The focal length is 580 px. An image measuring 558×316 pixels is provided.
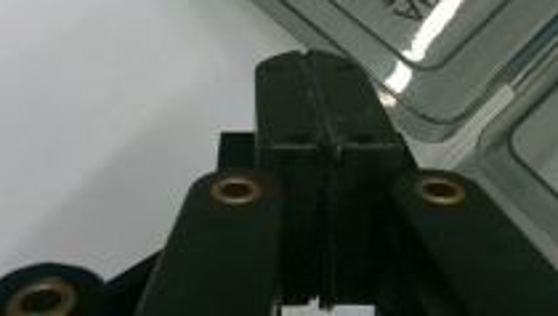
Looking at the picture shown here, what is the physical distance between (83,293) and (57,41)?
0.110m

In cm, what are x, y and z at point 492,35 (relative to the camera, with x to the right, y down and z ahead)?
(6.0, -3.4, 16.2)

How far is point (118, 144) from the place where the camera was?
14.9 centimetres

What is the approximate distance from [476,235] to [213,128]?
9.2cm

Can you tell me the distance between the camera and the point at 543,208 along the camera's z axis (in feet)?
0.493

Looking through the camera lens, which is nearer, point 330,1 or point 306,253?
point 306,253

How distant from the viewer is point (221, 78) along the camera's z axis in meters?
0.156

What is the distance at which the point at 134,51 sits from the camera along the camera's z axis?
0.511 feet

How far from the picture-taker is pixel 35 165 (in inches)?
5.72

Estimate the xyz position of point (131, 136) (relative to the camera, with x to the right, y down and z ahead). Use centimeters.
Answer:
(-3.9, -0.6, 14.9)

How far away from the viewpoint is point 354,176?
87 millimetres

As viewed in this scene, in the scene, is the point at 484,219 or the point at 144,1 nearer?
the point at 484,219

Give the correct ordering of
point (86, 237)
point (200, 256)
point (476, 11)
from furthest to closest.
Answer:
point (476, 11) > point (86, 237) > point (200, 256)

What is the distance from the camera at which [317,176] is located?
8.8 cm

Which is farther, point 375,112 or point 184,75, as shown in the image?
point 184,75

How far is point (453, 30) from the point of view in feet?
0.530

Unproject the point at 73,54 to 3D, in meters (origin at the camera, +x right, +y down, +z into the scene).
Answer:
(-0.056, -0.028, 0.154)

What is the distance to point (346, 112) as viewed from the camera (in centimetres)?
9.6

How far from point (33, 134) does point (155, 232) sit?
0.136 ft

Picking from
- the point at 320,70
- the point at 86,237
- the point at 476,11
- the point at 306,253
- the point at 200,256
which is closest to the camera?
the point at 200,256

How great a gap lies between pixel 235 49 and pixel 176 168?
0.122 feet

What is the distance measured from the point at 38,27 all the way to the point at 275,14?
0.066 meters

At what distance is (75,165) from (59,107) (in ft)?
0.055
